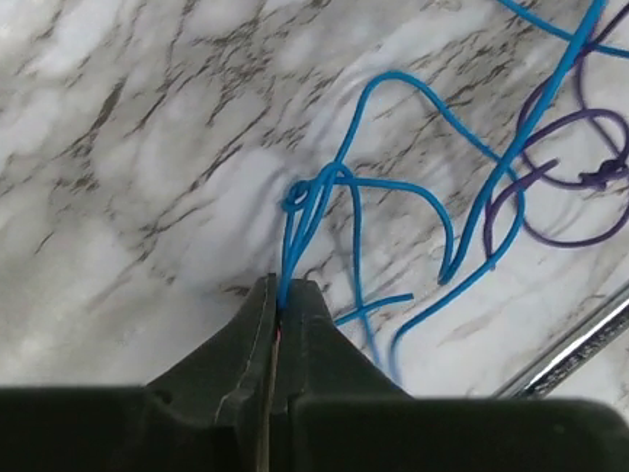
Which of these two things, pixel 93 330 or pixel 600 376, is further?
pixel 600 376

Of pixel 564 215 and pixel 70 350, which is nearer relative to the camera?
pixel 70 350

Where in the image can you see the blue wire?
(522, 134)

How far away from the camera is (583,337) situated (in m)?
0.197

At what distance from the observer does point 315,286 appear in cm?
13.2

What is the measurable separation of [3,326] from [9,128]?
5.0 centimetres

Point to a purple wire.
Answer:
[599,175]

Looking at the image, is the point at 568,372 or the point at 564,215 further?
the point at 568,372

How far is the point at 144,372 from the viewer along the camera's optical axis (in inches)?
6.12

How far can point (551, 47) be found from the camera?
0.152 meters

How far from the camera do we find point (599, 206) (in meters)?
0.179

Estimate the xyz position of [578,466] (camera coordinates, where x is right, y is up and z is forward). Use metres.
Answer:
(0.014, -0.012, 0.031)

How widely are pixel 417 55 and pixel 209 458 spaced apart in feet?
0.392

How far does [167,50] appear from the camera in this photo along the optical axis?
0.125 m

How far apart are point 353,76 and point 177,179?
0.050 meters

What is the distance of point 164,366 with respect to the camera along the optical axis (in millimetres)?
156

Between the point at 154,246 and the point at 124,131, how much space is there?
30 millimetres

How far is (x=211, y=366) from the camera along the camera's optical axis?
0.282ft

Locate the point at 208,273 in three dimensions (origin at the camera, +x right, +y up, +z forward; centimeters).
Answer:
(-2.8, -1.0, 14.9)
